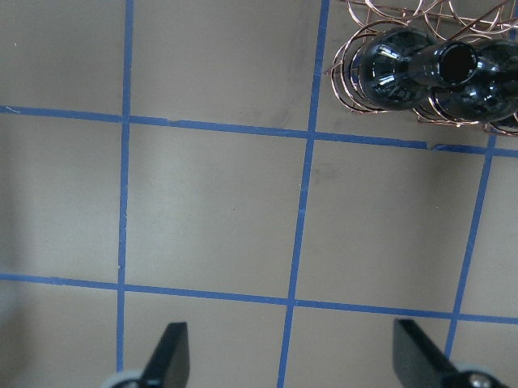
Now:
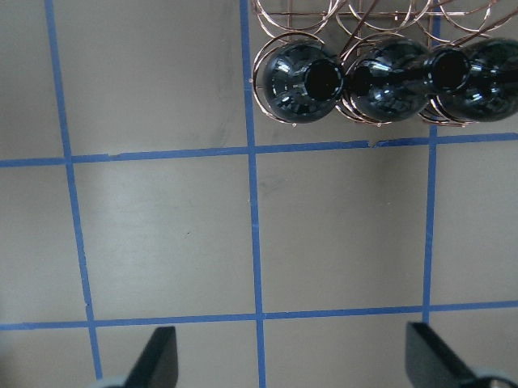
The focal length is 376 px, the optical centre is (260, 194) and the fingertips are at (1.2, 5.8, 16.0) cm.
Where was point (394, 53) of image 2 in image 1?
[495, 54]
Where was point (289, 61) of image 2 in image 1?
[394, 47]
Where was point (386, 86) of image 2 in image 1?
[491, 84]
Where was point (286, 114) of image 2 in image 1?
[377, 98]
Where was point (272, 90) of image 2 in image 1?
[371, 73]
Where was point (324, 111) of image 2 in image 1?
[413, 102]
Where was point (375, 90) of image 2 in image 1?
[472, 87]
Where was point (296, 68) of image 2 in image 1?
[404, 54]
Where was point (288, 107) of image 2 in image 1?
[382, 91]
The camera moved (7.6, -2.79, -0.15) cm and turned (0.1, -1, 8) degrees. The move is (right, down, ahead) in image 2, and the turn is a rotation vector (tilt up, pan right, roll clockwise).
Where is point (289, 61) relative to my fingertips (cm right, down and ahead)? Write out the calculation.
Same point in image 1: (394, 47)
Lens distortion: small
Corrected for the turn = (394, 47) rotated by (-0.1, 1, -8) degrees = (379, 29)
Shift in x = 379 - 289 = 90 px
Pixels from centre = 379 - 260 = 119 px
Depth = (focal length × move right - pixels from centre × move ahead) / shift = (376 × 7.6 - 119 × (-0.15)) / 90 = (2857.6 - (-17.85)) / 90 = 2875.45 / 90 = 31.9 cm
Right of the camera = (x - centre x) × depth / focal length = (289 - 260) × 31.9 / 376 = 2.5 cm
Down from the camera = (y - centre y) × depth / focal length = (61 - 194) × 31.9 / 376 = -11.3 cm
Offset = (right, down, depth) - fingertips = (2.5, -11.3, 31.9) - (1.2, 5.8, 16.0) = (1.3, -17.1, 15.9) cm
Would the fingertips close on that exact spot? no
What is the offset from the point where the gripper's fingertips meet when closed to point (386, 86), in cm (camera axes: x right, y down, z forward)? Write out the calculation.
Same point in image 1: (491, 84)
Lens distortion: small
Corrected for the turn = (491, 84) rotated by (-0.1, 1, -8) degrees = (482, 52)
Shift in x = 482 - 386 = 96 px
Pixels from centre = 482 - 260 = 222 px
Depth = (focal length × move right - pixels from centre × move ahead) / shift = (376 × 7.6 - 222 × (-0.15)) / 96 = (2857.6 - (-33.3)) / 96 = 2890.9 / 96 = 30.1 cm
Right of the camera = (x - centre x) × depth / focal length = (386 - 260) × 30.1 / 376 = 10.1 cm
Down from the camera = (y - centre y) × depth / focal length = (86 - 194) × 30.1 / 376 = -8.6 cm
Offset = (right, down, depth) - fingertips = (10.1, -8.6, 30.1) - (1.2, 5.8, 16.0) = (8.9, -14.4, 14.1) cm
Would the fingertips close on that exact spot? no
